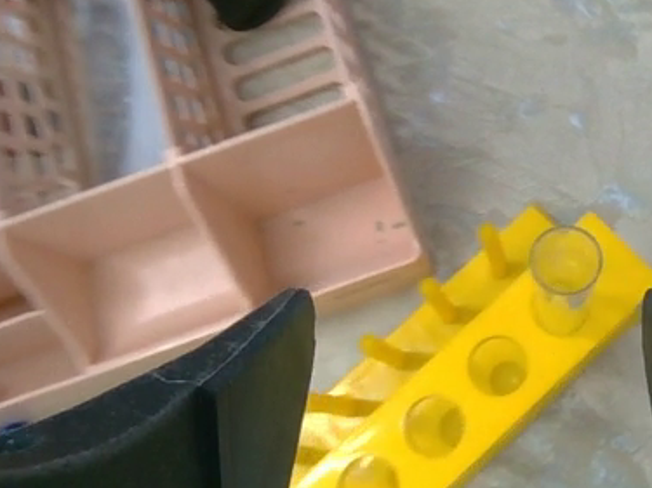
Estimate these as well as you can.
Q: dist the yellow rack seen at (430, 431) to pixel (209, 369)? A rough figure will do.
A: My estimate is 18 cm.
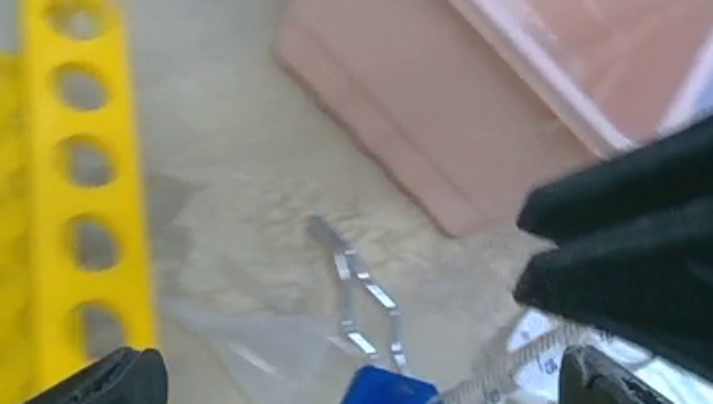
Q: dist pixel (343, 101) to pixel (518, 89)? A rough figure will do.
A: My estimate is 12 cm.
